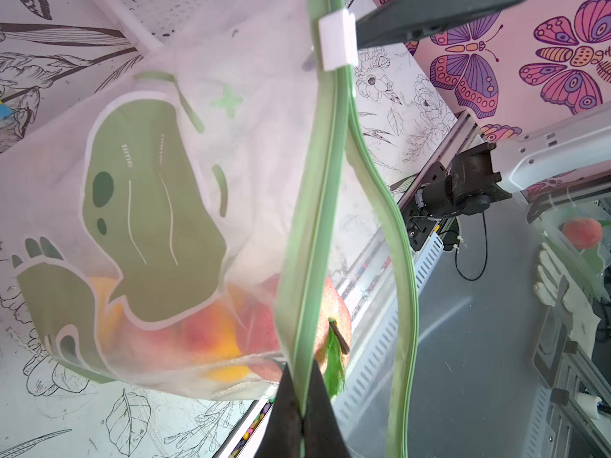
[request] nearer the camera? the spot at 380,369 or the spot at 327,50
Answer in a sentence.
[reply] The spot at 327,50 is closest.
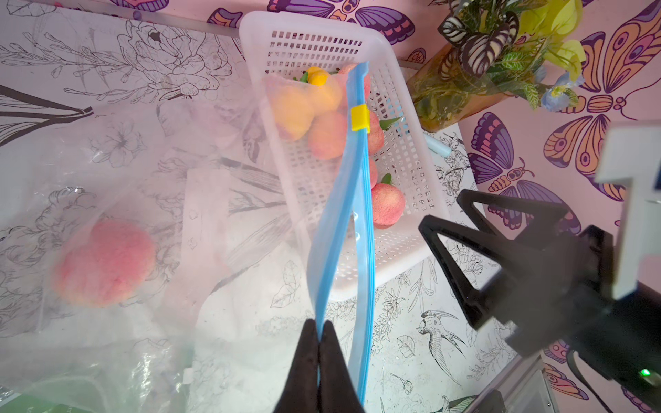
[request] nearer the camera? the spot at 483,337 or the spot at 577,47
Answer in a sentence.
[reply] The spot at 577,47 is closest.
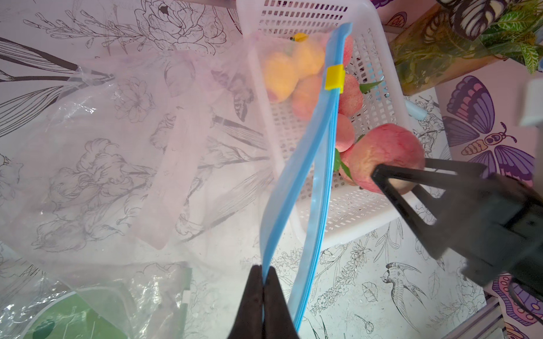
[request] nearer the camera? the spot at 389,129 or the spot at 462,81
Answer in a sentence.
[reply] The spot at 389,129 is closest.
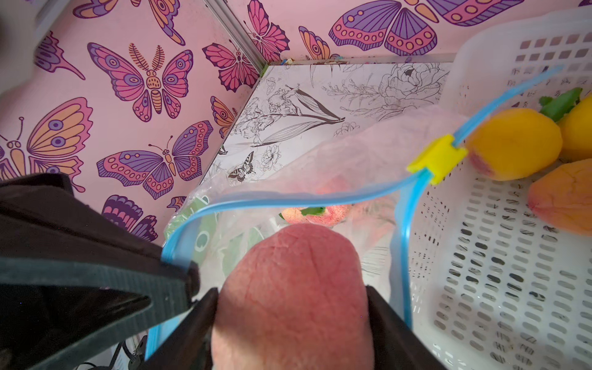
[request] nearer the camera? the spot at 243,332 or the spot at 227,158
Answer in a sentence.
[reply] The spot at 243,332 is closest.
